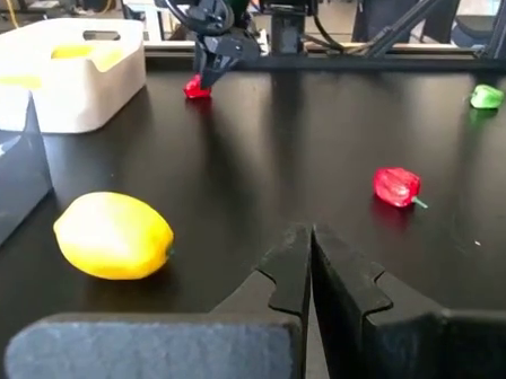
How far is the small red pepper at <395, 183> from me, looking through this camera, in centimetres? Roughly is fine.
29cm
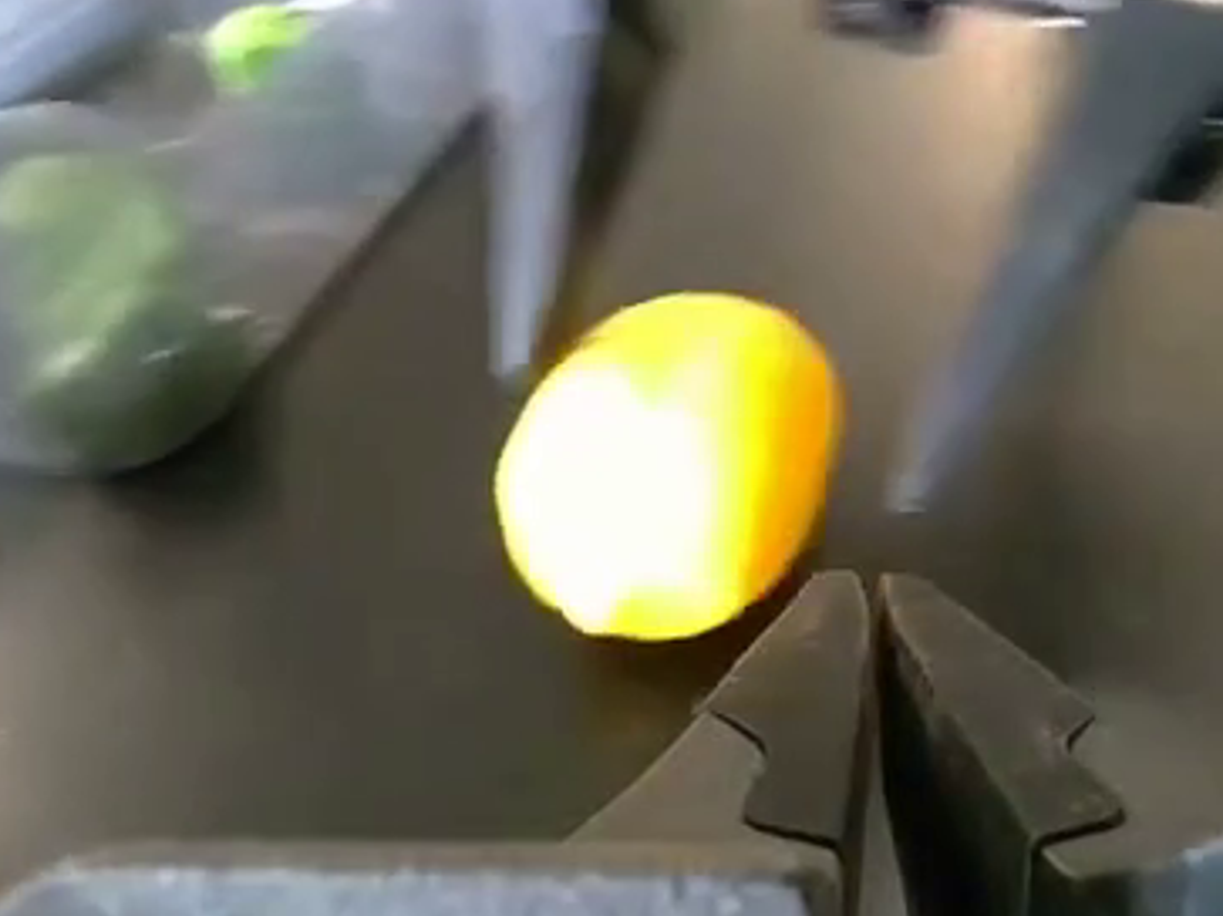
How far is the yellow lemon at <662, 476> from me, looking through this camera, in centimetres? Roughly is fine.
15cm
